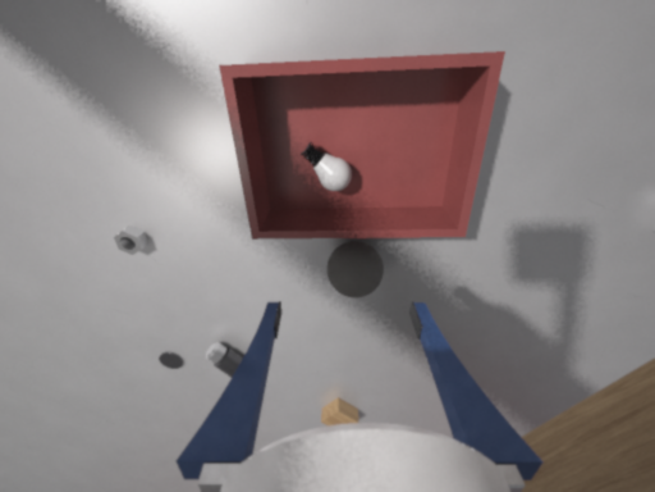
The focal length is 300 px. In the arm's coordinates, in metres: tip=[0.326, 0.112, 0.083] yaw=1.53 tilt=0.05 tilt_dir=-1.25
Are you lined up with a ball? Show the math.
Ball: at (355, 269)
Going straight down, the gripper lands at: (345, 225)
Offset right in the image ≈ 0.007 m
Offset up in the image ≈ -0.015 m
Image right, in the arm's axes = (cos(yaw), sin(yaw)) = (cos(1.53), sin(1.53)) = (0.041, 0.999)
Image up, in the arm's axes = (-sin(yaw), cos(yaw)) = (-0.999, 0.041)
Move = offset right × image right + offset up × image up = 0.007 × (0.041, 0.999) + (-0.015) × (-0.999, 0.041) = (0.015, 0.006) m
Target = tip + move = (0.326, 0.112) + (0.015, 0.006) = (0.341, 0.118) m
Distance to move = √(0.015² + 0.006²) = 0.016 m
Lined up (within 0.02 m)? 0.016 < 0.02, so yes
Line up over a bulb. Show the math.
Bulb: at (328, 168)
Going straight down, the gripper lands at: (345, 225)
Offset right in the image ≈ -0.013 m
Offset up in the image ≈ 0.050 m
Image right, in the arm's axes = (cos(yaw), sin(yaw)) = (cos(1.53), sin(1.53)) = (0.041, 0.999)
Image up, in the arm's axes = (-sin(yaw), cos(yaw)) = (-0.999, 0.041)
Move = offset right × image right + offset up × image up = -0.013 × (0.041, 0.999) + 0.050 × (-0.999, 0.041) = (-0.050, -0.011) m
Target = tip + move = (0.326, 0.112) + (-0.050, -0.011) = (0.276, 0.101) m
Distance to move = √((-0.050)² + (-0.011)²) = 0.051 m
Lined up to begin with (within 0.02 m)? 0.051 ≥ 0.02, so no
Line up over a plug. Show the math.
Plug: at (224, 359)
Going straight down, the gripper lands at: (345, 225)
Offset right in the image ≈ -0.112 m
Offset up in the image ≈ -0.141 m
Image right, in the arm's axes = (cos(yaw), sin(yaw)) = (cos(1.53), sin(1.53)) = (0.041, 0.999)
Image up, in the arm's axes = (-sin(yaw), cos(yaw)) = (-0.999, 0.041)
Move = offset right × image right + offset up × image up = -0.112 × (0.041, 0.999) + (-0.141) × (-0.999, 0.041) = (0.136, -0.118) m
Target = tip + move = (0.326, 0.112) + (0.136, -0.118) = (0.462, -0.006) m
Distance to move = √(0.136² + (-0.118)²) = 0.180 m
Lined up to begin with (within 0.02 m)? 0.180 ≥ 0.02, so no
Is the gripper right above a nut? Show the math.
Nut: at (128, 244)
Going straight down, the gripper lands at: (345, 225)
Offset right in the image ≈ -0.176 m
Offset up in the image ≈ -0.021 m
Image right, in the arm's axes = (cos(yaw), sin(yaw)) = (cos(1.53), sin(1.53)) = (0.041, 0.999)
Image up, in the arm's axes = (-sin(yaw), cos(yaw)) = (-0.999, 0.041)
Move = offset right × image right + offset up × image up = -0.176 × (0.041, 0.999) + (-0.021) × (-0.999, 0.041) = (0.014, -0.177) m
Target = tip + move = (0.326, 0.112) + (0.014, -0.177) = (0.340, -0.065) m
Distance to move = √(0.014² + (-0.177)²) = 0.178 m
Lined up (within 0.02 m)? 0.178 ≥ 0.02, so no
